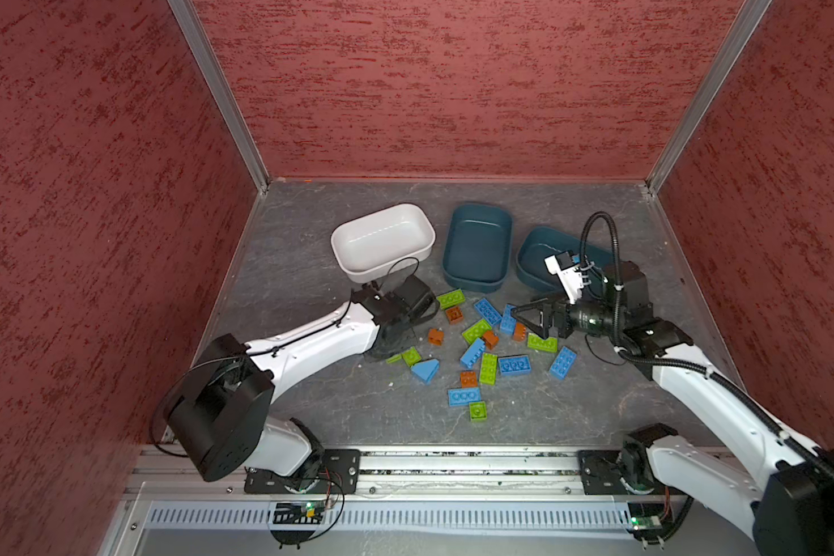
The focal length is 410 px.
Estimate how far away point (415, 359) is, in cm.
89.0
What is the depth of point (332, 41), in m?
0.942
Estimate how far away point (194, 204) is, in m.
0.943
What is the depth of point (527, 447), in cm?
78.7
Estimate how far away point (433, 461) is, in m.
0.776
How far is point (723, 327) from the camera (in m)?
0.990
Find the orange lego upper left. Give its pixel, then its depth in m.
(454, 314), 0.957 m
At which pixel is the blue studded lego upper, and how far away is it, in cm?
(506, 326), 92.9 cm
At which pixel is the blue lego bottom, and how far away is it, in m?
(457, 397), 0.835 m
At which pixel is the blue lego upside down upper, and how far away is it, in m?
(494, 317), 0.946 m
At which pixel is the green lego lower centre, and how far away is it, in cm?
(488, 366), 87.5 cm
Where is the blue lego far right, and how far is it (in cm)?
(564, 362), 87.6 cm
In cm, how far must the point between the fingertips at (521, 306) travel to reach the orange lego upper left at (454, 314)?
21.3
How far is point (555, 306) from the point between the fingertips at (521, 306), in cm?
9.9
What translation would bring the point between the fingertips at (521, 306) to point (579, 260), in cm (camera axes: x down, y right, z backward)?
-9.6, 8.7, 7.6
